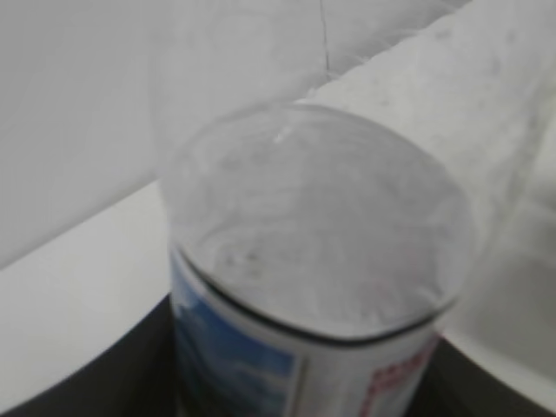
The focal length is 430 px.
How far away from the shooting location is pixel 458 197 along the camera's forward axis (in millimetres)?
294

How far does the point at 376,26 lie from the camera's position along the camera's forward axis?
1.675ft

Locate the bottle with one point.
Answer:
(317,235)

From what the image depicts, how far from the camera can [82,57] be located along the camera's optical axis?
31.7 cm

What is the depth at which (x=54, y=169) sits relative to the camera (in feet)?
1.092

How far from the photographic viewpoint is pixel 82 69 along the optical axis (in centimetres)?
31.9

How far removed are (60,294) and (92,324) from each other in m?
0.040

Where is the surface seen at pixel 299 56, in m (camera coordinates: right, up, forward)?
(0.022, 0.143, 0.446)

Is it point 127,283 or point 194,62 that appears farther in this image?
point 194,62

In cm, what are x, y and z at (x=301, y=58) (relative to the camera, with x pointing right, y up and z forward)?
(2.5, 14.2, 45.0)

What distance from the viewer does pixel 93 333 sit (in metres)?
0.243

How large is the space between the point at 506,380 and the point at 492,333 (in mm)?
23

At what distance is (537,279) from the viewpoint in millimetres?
220

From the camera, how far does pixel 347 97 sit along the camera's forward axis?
44.3cm

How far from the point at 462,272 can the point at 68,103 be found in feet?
0.963

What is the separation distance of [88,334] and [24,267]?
9.4 cm

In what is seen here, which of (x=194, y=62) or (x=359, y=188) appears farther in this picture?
(x=194, y=62)

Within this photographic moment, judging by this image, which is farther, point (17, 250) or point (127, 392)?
point (17, 250)
